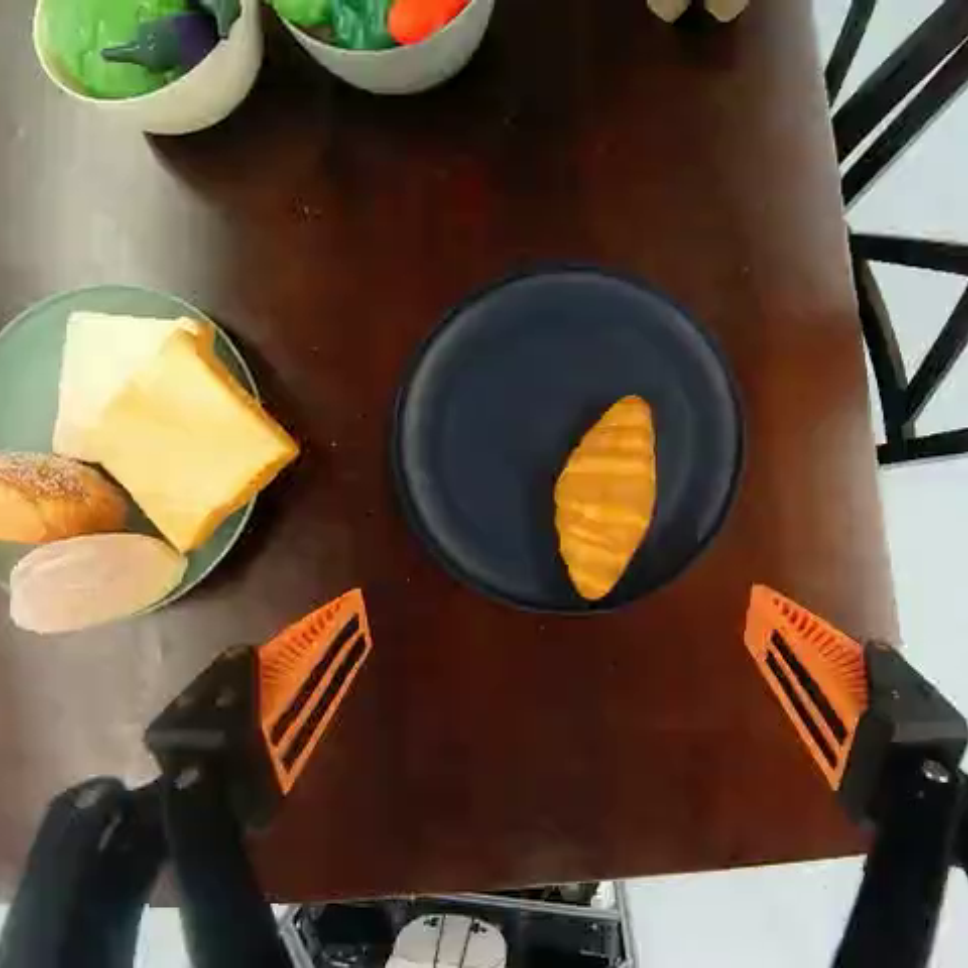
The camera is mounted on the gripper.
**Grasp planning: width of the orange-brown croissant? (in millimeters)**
Roughly 69mm.

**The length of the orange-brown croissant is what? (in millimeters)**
Roughly 129mm.

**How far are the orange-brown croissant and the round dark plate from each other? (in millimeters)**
Roughly 127mm.

